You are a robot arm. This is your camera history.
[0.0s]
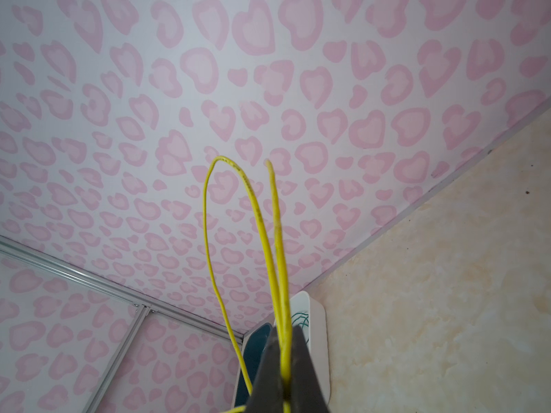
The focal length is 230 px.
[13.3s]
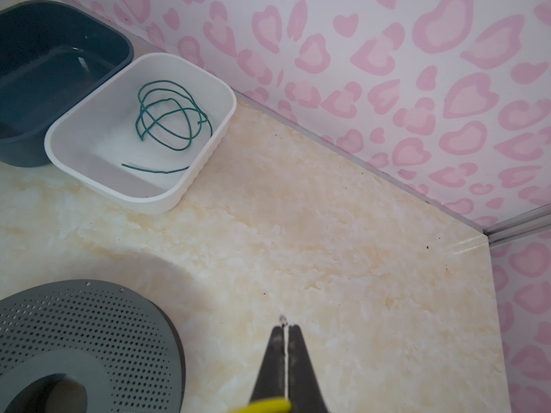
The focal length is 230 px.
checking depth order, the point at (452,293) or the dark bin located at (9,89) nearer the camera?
the dark bin located at (9,89)
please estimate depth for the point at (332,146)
approximately 51.7 centimetres
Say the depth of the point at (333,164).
approximately 47.9 centimetres
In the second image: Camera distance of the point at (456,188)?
approximately 49.9 centimetres
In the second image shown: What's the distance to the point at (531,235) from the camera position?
approximately 47.8 centimetres
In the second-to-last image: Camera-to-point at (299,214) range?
approximately 59.3 centimetres
